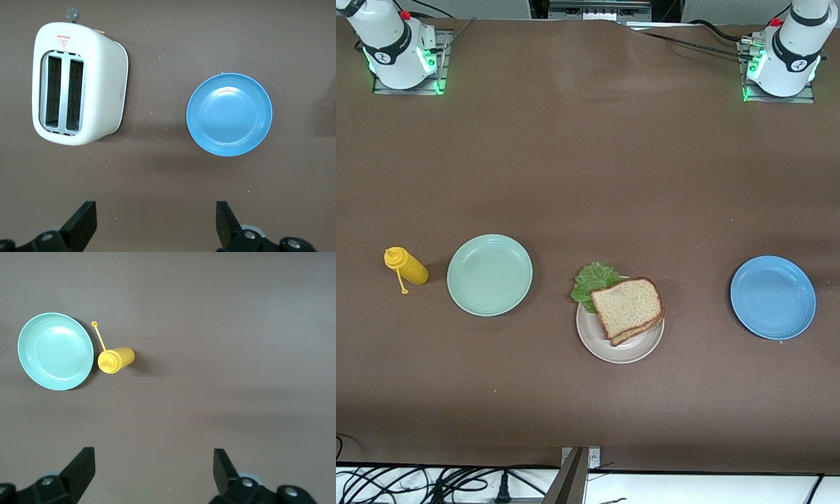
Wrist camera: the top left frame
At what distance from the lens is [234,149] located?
503 mm

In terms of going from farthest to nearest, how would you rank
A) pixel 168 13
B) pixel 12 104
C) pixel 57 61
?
1. pixel 12 104
2. pixel 168 13
3. pixel 57 61

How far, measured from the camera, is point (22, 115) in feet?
1.833

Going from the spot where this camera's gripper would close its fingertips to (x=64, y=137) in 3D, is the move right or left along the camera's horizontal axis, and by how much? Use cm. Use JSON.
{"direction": "left", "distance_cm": 18.6}

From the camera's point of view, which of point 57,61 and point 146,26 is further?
point 146,26

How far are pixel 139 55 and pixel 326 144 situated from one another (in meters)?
0.507

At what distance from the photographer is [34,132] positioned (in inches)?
22.21

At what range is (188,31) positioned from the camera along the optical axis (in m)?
0.478

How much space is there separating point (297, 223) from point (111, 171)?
0.518 m

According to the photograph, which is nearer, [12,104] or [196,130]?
[196,130]

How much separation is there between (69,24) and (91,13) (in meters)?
0.178

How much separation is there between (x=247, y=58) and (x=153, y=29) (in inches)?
9.17

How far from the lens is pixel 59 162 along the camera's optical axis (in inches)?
22.59

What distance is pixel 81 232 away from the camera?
0.125 meters

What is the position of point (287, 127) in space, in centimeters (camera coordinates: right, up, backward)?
(28.8, 0.4, -49.5)

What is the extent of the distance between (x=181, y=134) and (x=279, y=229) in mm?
373

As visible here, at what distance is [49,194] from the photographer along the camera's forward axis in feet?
1.957

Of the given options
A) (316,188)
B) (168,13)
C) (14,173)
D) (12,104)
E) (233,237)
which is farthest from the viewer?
(14,173)

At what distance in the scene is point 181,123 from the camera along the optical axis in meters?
0.519

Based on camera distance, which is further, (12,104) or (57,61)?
(12,104)

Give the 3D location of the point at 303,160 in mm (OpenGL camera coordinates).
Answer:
(336, -82, -506)

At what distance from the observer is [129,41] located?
495 mm

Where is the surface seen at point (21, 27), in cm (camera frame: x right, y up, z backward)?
(-37.7, 25.6, -51.5)

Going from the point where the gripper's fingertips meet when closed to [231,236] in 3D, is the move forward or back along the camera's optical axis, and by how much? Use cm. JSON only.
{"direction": "back", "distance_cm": 5.1}

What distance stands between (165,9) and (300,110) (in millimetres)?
403

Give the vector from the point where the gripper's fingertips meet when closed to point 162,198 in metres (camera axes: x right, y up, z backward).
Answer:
(-0.010, -0.133, -0.399)

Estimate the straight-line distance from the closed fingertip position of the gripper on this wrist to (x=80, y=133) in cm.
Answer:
26.6
